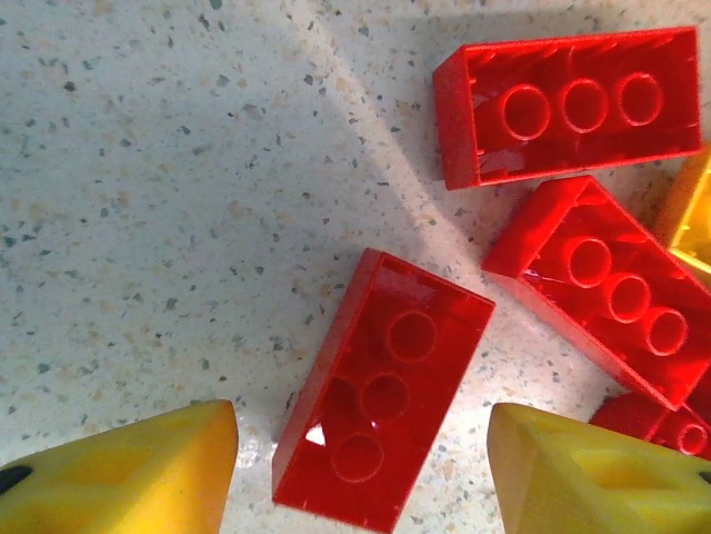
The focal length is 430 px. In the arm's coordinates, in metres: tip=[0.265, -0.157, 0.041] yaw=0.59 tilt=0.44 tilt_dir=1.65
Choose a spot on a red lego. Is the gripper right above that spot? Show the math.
Red lego: pixel (406, 330)
Going straight down, the gripper lands at: (351, 405)
Gap right in the picture ≈ 0.013 m
Gap up in the picture ≈ 0.018 m
Picture right, in the arm's axes = (cos(yaw), sin(yaw)) = (cos(0.59), sin(0.59)) = (0.831, 0.556)
Picture up, in the arm's axes = (-sin(yaw), cos(yaw)) = (-0.556, 0.831)
Move = gap right · picture right + gap up · picture up = 0.013 · (0.831, 0.556) + 0.018 · (-0.556, 0.831) = (0.001, 0.022) m
Target = tip + move = (0.265, -0.157) + (0.001, 0.022) = (0.266, -0.135) m
Length of the move = √(0.001² + 0.022²) = 0.022 m
Lined up (within 0.02 m)? 0.022 ≥ 0.02, so no
